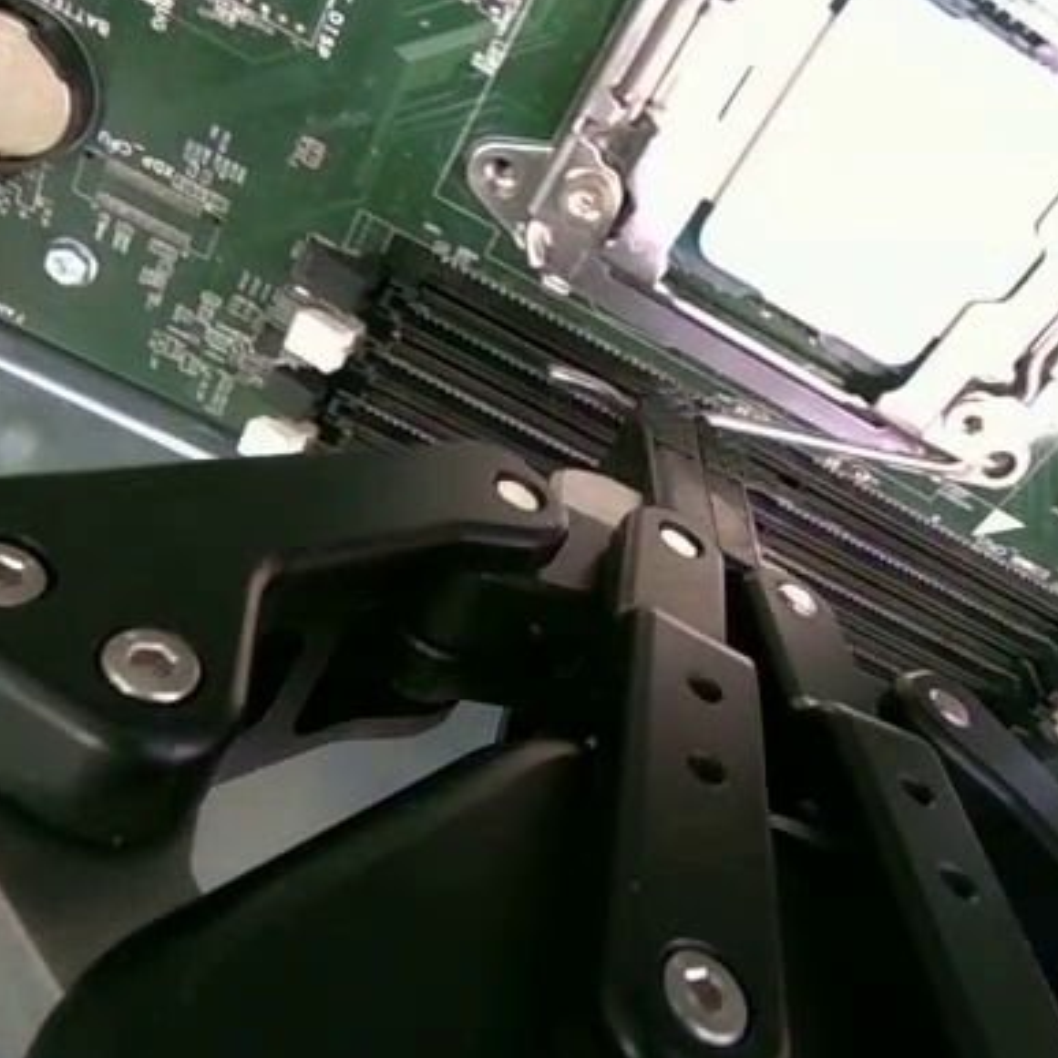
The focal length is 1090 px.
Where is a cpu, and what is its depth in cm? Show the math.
Location: (919, 165)
Edges: (815, 323), (997, 41)
Size in the image = sqrt((997 - 815)^2 + (323 - 41)^2) = 336 px
Real size ≈ 4.3 cm
Distance from the camera = focal length * real size / size in the image = 1090 * 4.3 / 336 = 13.9 cm
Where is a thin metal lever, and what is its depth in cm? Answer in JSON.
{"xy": [810, 433], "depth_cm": 17.9}
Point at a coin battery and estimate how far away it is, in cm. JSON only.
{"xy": [6, 75], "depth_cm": 14.7}
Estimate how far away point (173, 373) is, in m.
0.180
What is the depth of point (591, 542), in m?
0.120
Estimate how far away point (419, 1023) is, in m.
0.062
